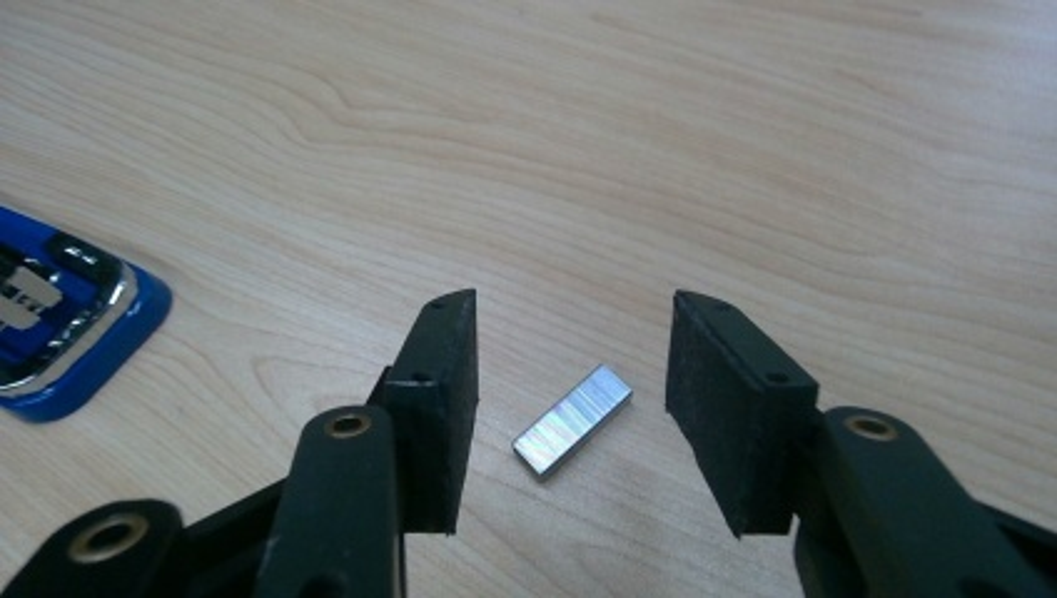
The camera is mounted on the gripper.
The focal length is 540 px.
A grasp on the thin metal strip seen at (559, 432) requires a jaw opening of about 1.2 centimeters.
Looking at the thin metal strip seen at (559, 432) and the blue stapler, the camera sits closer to the thin metal strip.
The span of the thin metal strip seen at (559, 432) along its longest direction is 3.5 centimeters.
